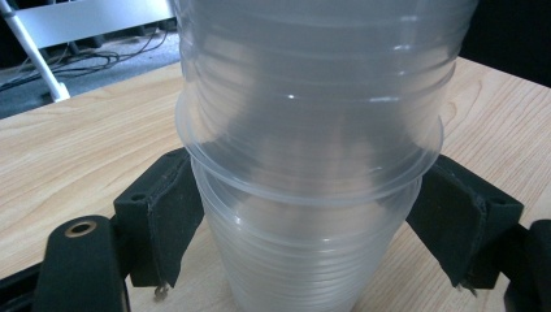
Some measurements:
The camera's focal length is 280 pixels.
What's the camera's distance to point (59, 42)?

~1.228 m

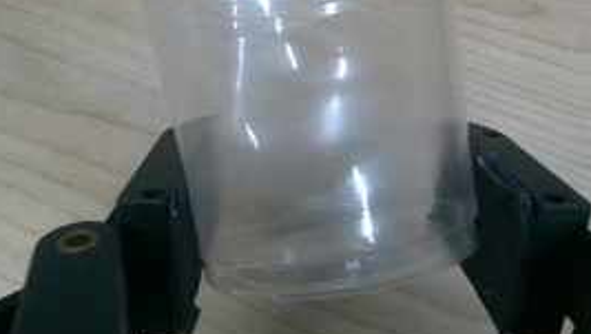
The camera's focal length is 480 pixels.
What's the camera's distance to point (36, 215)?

~0.135 m

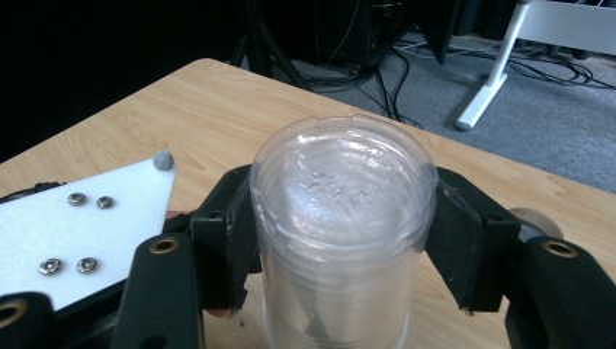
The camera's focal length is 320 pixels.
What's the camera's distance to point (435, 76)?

~1.638 m

